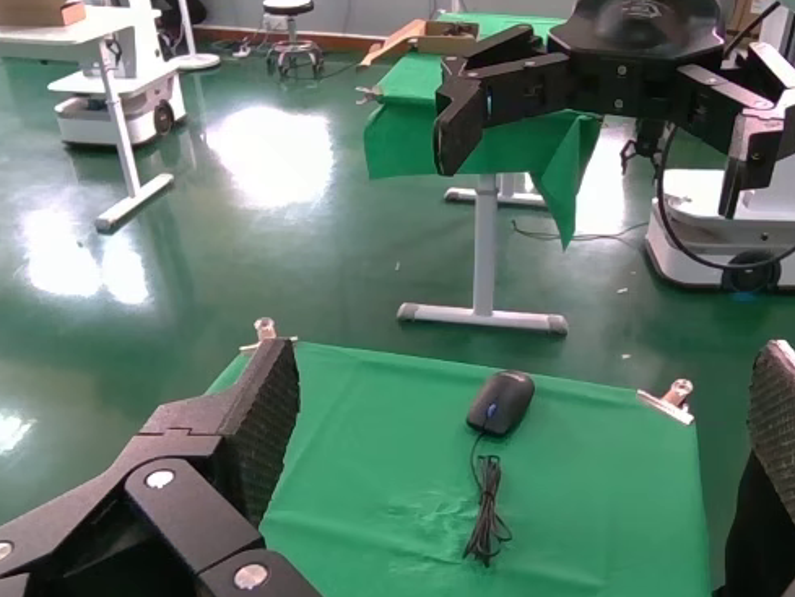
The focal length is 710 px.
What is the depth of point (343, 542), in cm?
67.3
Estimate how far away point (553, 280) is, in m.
2.404
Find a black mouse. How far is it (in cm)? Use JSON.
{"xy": [501, 402], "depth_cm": 81.7}
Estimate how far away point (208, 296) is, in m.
2.264
